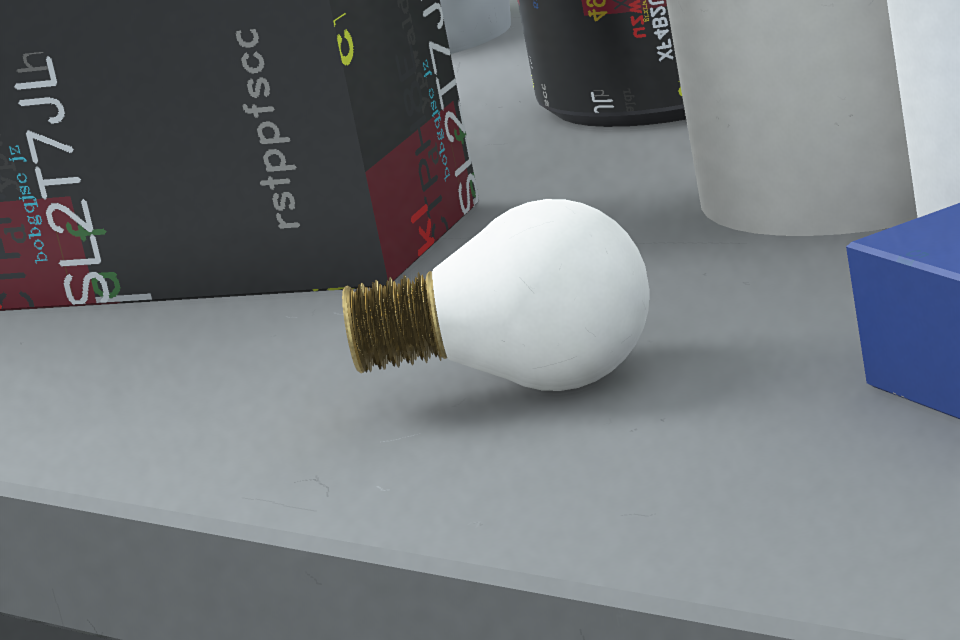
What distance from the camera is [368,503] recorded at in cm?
44.9

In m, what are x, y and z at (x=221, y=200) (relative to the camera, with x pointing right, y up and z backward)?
(-0.056, 0.026, -0.569)

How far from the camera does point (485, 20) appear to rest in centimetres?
77.0

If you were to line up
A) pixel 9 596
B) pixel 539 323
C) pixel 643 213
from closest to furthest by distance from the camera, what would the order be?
pixel 539 323
pixel 9 596
pixel 643 213

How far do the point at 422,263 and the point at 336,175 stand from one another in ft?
0.103

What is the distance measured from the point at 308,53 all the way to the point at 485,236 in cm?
9.3

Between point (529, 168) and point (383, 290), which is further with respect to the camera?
point (529, 168)

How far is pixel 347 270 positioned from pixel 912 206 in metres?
0.121

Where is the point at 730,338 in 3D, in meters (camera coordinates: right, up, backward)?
(0.047, -0.003, -0.493)

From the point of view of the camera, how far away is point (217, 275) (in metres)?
0.576

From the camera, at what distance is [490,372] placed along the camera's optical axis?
1.569 ft

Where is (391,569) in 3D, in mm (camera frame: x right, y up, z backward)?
(-14, -41, -427)

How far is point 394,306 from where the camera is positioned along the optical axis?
47.5 cm

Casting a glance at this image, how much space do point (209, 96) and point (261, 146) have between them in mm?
15

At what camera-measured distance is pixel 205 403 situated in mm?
514

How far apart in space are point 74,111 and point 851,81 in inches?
6.70

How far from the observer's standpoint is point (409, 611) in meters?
0.428

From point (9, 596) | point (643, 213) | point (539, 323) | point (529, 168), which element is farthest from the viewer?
point (529, 168)

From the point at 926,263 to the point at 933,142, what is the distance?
0.068 m

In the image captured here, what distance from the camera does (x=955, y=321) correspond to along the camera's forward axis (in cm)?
42.5

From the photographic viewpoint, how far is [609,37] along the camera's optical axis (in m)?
0.640

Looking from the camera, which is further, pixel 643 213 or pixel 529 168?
pixel 529 168

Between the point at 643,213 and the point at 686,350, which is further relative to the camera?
the point at 643,213
